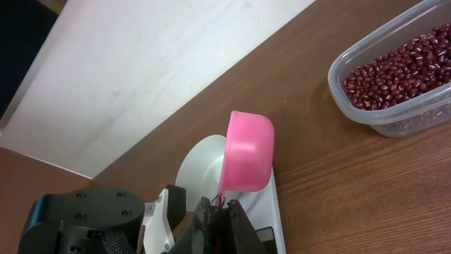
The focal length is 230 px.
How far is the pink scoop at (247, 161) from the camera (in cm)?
10.9
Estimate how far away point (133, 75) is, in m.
0.657
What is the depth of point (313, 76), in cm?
40.4
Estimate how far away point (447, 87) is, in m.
0.186
